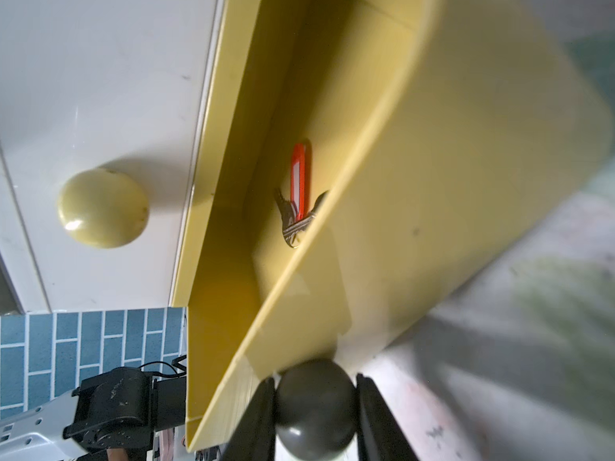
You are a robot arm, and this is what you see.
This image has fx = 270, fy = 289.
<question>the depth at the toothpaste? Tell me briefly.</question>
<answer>I don't see any toothpaste in this image.</answer>
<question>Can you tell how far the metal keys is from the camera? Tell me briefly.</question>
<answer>Its depth is about 16.5 centimetres.</answer>
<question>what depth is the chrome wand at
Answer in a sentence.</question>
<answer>I'd need a view that shows the chrome wand, and this one doesn't.</answer>
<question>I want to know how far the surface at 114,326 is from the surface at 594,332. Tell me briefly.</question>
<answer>They're about 77.5 centimetres apart.</answer>
